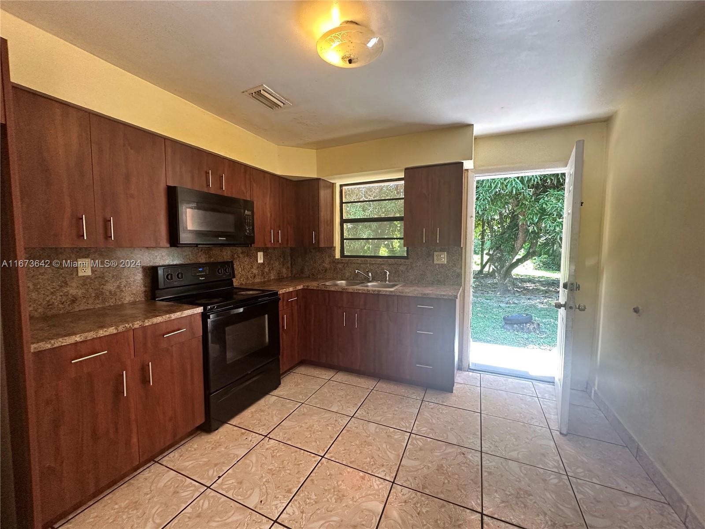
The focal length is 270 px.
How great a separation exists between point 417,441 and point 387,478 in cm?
38

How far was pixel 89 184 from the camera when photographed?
1595 millimetres

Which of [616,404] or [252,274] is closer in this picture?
[616,404]

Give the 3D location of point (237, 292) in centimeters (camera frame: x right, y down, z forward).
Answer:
(-105, 26, 247)

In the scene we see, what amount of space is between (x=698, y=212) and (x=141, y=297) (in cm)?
344

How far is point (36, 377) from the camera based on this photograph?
119 centimetres

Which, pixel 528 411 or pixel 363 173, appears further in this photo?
pixel 363 173

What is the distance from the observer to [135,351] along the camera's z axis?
154 centimetres

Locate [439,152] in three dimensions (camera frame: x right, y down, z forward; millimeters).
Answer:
(826, -1065, 2592)

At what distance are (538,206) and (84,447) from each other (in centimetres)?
620

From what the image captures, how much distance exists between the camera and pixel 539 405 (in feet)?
7.51

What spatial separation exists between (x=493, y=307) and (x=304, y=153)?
4.63 metres

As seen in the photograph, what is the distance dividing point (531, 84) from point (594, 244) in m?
1.56

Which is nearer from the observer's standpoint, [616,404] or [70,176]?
[70,176]

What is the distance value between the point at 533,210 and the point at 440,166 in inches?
131

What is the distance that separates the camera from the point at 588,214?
8.11 feet

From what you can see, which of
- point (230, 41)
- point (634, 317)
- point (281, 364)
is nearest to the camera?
point (230, 41)

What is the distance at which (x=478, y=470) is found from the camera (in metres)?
1.62

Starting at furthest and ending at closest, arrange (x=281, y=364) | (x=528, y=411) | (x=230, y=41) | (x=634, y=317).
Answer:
(x=281, y=364)
(x=528, y=411)
(x=634, y=317)
(x=230, y=41)

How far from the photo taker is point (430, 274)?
300cm

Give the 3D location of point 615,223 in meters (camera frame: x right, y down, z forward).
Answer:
(2.07, -0.32, 2.14)

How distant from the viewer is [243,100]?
204 cm

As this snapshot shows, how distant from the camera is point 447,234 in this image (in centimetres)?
268
